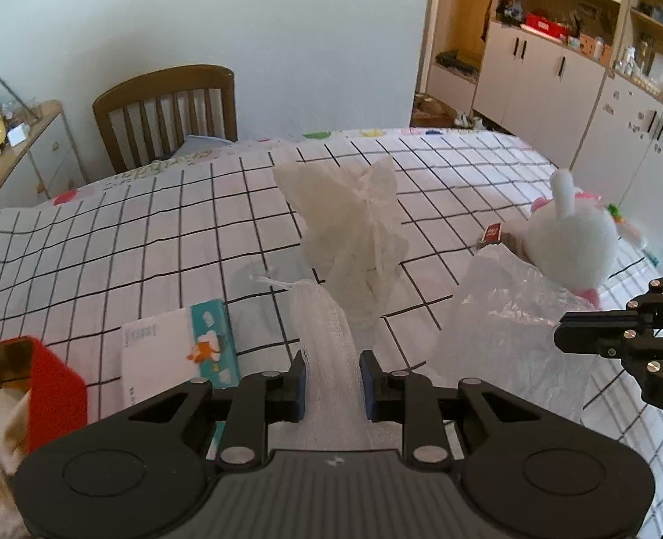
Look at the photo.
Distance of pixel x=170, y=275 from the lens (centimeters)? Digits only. 26.6
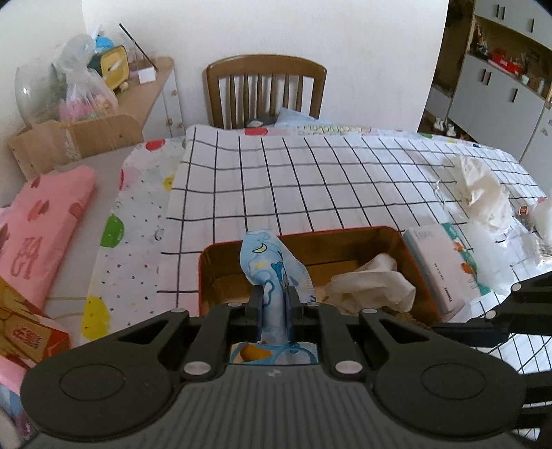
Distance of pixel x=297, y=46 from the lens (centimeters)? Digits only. 85.4
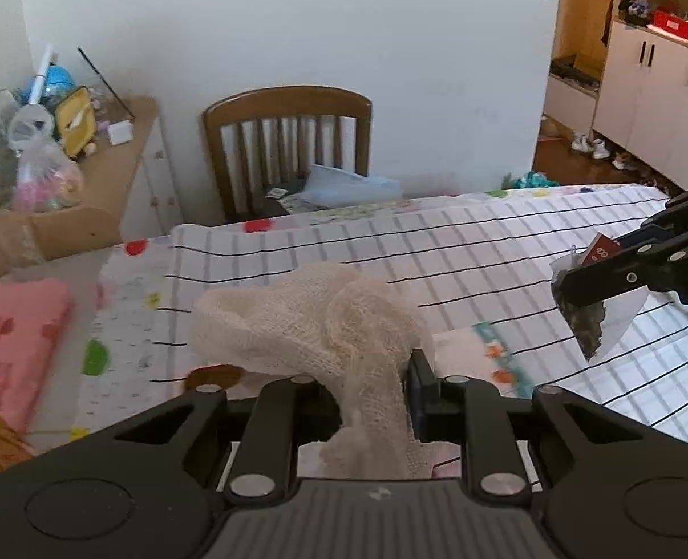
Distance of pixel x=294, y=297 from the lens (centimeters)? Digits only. 12.6
